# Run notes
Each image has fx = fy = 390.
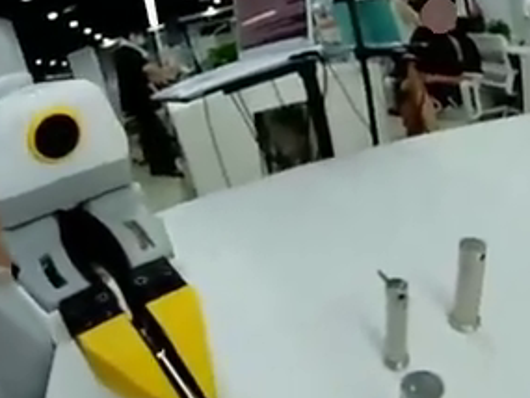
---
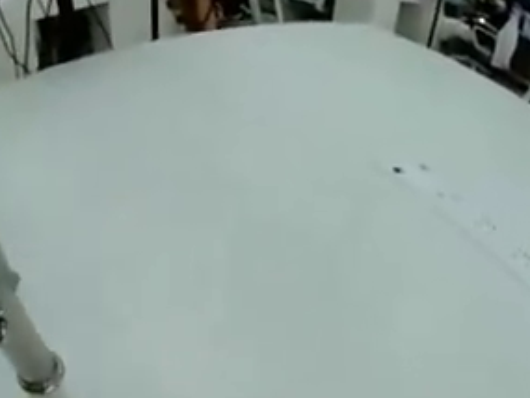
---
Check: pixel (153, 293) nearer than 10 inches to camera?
yes
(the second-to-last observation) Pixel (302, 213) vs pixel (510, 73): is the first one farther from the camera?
no
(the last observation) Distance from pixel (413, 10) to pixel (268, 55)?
136.7 inches
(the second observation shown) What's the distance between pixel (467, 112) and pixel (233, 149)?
15.6 inches
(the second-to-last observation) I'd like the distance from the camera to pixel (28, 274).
5.8 inches
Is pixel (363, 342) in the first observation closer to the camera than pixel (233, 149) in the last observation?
yes
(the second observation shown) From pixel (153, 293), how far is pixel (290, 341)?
3.3 inches
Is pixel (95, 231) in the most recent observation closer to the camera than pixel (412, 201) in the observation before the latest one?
yes
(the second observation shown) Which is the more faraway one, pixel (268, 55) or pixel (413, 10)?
pixel (413, 10)
